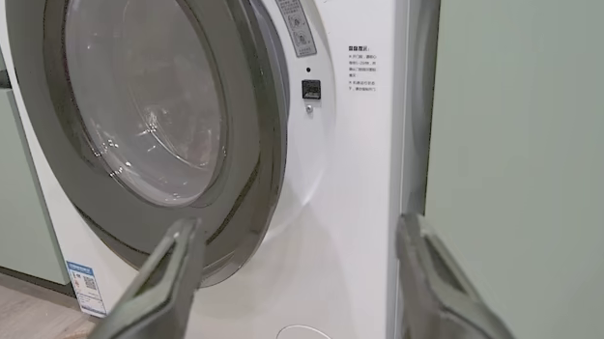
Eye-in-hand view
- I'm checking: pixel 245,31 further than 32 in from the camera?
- no
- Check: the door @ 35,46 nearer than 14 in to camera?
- no
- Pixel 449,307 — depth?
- The camera depth at pixel 449,307 is 3.0 in.
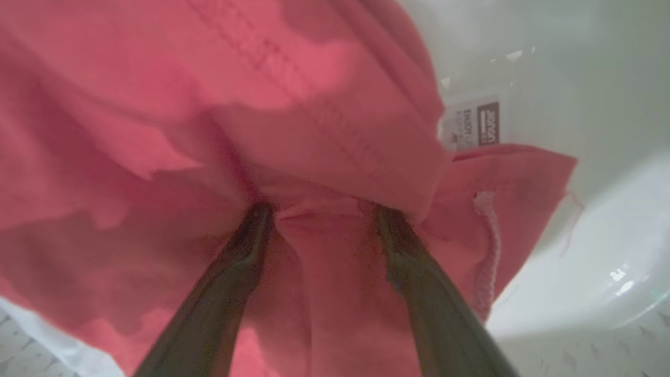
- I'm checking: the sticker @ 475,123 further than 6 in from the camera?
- no
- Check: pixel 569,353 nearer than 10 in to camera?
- yes
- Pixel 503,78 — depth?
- The camera depth at pixel 503,78 is 3.5 in.
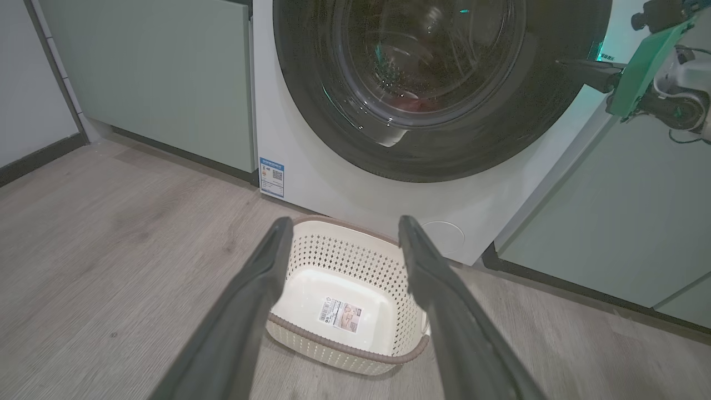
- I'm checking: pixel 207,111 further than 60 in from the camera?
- no
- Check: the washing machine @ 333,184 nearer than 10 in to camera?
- no
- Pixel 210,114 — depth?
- The camera depth at pixel 210,114 is 25.5 in.
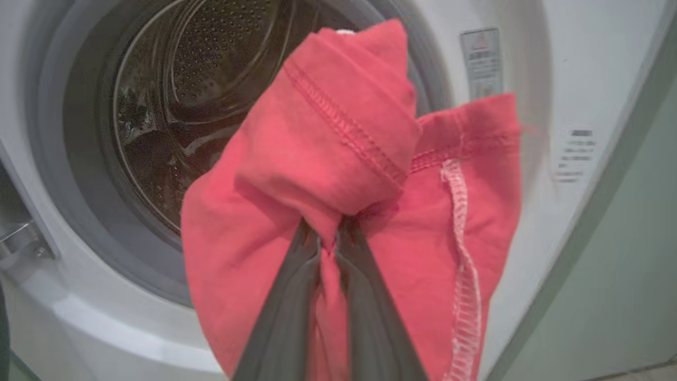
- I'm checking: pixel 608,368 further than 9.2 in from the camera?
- yes
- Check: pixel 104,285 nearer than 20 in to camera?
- yes
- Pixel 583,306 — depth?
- The camera depth at pixel 583,306 is 12.3 in.
